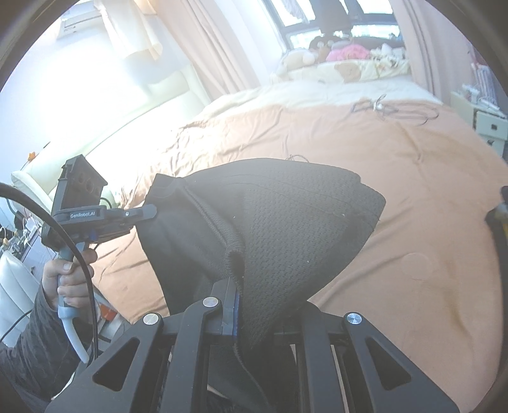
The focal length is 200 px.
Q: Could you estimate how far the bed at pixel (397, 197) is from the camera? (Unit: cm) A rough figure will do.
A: 31 centimeters
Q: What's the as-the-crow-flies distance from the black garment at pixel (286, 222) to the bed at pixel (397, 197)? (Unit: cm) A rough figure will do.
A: 35 centimeters
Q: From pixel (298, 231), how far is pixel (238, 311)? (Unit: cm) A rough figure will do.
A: 4 centimeters
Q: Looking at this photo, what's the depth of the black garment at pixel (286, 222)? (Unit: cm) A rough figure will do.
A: 9 centimeters
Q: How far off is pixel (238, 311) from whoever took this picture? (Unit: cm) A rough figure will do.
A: 8 centimeters
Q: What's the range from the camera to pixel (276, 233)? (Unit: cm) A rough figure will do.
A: 9 centimeters
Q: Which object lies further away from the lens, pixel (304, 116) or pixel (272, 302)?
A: pixel (304, 116)
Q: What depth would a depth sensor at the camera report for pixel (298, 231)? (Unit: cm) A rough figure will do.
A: 8 centimeters
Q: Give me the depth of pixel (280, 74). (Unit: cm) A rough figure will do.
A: 136 centimeters
